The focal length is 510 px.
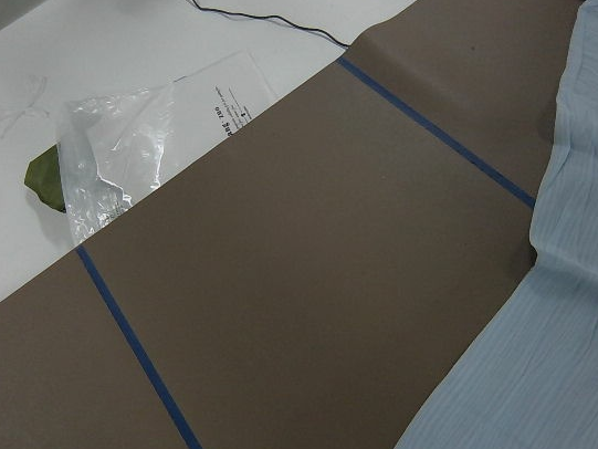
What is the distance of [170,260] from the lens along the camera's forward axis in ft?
1.868

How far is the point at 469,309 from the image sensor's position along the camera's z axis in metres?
0.479

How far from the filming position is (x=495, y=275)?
19.28 inches

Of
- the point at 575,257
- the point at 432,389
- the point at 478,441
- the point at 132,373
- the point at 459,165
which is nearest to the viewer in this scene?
the point at 478,441

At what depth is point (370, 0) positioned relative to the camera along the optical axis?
872 millimetres

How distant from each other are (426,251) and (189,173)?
0.976 feet

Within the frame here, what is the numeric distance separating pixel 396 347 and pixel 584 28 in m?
0.449

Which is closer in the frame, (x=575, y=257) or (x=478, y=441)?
(x=478, y=441)

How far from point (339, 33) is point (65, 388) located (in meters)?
0.656

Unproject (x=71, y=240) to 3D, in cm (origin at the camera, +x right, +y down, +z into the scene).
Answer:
(-33.1, 2.3, 74.2)

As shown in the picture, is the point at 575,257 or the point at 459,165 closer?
the point at 575,257

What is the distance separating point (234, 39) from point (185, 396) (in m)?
0.629

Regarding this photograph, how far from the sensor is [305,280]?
20.72 inches

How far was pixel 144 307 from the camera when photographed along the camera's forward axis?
0.546 m

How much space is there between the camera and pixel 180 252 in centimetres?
57.3

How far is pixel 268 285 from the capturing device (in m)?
0.531

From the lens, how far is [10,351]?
1.812ft

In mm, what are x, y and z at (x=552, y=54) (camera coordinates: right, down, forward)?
(295, -198, 607)

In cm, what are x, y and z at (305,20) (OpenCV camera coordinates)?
(1.1, -34.5, 88.0)

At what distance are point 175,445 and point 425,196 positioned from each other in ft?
1.147

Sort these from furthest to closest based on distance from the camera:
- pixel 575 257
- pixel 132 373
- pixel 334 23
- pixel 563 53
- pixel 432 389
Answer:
pixel 334 23 → pixel 563 53 → pixel 132 373 → pixel 575 257 → pixel 432 389

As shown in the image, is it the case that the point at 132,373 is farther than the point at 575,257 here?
Yes

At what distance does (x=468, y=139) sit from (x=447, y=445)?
319 millimetres
